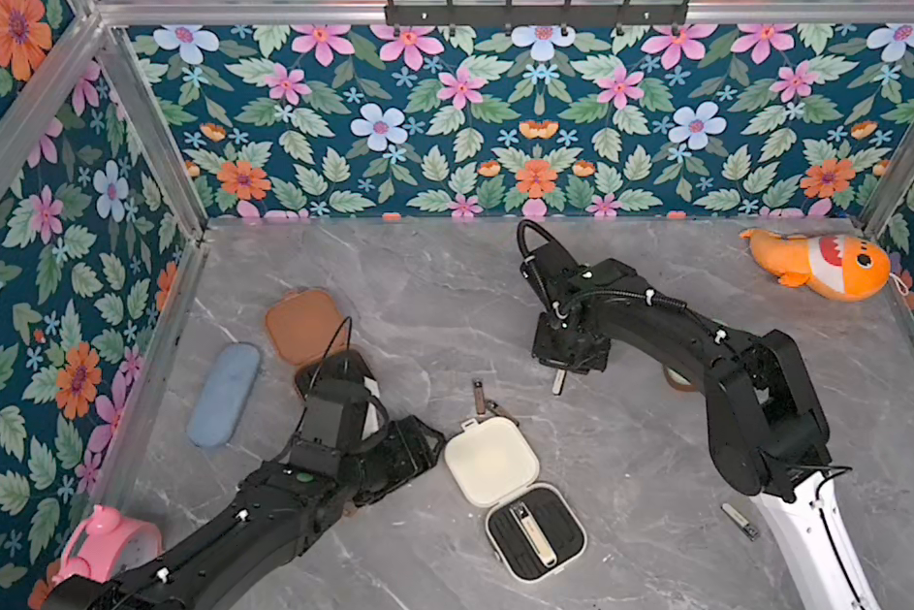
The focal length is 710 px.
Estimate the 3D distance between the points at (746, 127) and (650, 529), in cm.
63.7
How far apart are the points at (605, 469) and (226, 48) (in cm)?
79.0
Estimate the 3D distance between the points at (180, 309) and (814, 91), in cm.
104.8
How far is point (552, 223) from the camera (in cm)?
125.1
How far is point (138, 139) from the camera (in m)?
1.09
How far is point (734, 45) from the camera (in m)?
1.02
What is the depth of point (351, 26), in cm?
98.5
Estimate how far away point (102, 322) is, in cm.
102.1
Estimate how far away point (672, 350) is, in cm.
67.5
